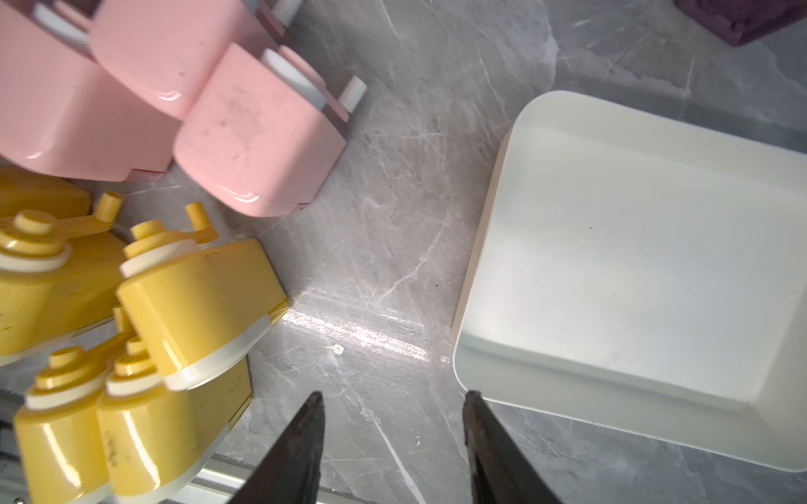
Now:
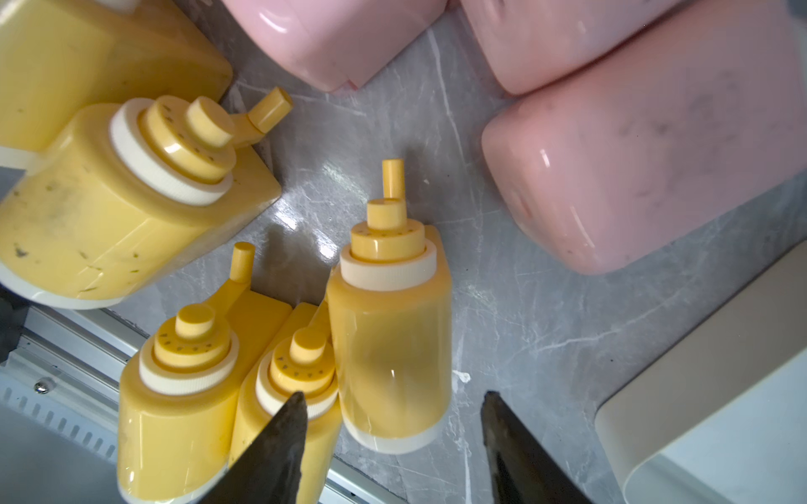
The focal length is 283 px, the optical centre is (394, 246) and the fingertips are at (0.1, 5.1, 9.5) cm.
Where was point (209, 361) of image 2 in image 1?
[75, 379]
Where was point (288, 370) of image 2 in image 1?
[124, 361]
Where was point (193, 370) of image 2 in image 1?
[63, 387]
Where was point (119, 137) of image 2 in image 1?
out of view
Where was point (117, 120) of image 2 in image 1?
out of view
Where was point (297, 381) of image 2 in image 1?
[130, 365]
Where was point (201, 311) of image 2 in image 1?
[69, 348]
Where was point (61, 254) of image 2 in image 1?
out of view
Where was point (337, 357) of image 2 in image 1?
[142, 333]
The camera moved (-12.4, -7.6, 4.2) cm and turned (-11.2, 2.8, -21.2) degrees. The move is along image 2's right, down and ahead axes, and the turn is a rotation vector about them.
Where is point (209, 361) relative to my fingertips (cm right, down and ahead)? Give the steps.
In image 1: (75, 379)
Lens distortion: small
With the camera's turn undone = (75, 379) rotated by (11.2, -2.8, 21.2) degrees = (35, 197)
Parallax in x = 35 - 209 = -174 px
Pixels from centre = 35 - 394 = -359 px
Depth = (focal length * move right - pixels from centre * move ahead) / parallax = (283 * (-12.4) - (-359) * 4.2) / (-174) = (-3509.2 - (-1507.8)) / (-174) = -2001.4 / (-174) = 11.5 cm
Right of the camera: about -7.5 cm
Down from the camera: about 4.4 cm
Offset = (right, down, depth) - fingertips = (-7.5, 4.4, 11.5) - (0.1, 5.1, 9.5) = (-7.6, -0.7, 2.0) cm
Between the fingers? no
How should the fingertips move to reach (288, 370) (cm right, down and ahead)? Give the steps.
In image 1: (124, 361)
Lens distortion: small
With the camera's turn undone = (124, 361) rotated by (11.2, -2.8, 21.2) degrees = (89, 198)
Parallax in x = 89 - 288 = -199 px
Pixels from centre = 89 - 394 = -305 px
Depth = (focal length * move right - pixels from centre * move ahead) / parallax = (283 * (-12.4) - (-305) * 4.2) / (-199) = (-3509.2 - (-1281)) / (-199) = -2228.2 / (-199) = 11.2 cm
Right of the camera: about -4.2 cm
Down from the camera: about 4.6 cm
Offset = (right, down, depth) - fingertips = (-4.2, 4.6, 11.2) - (0.1, 5.1, 9.5) = (-4.3, -0.5, 1.7) cm
Between the fingers? no
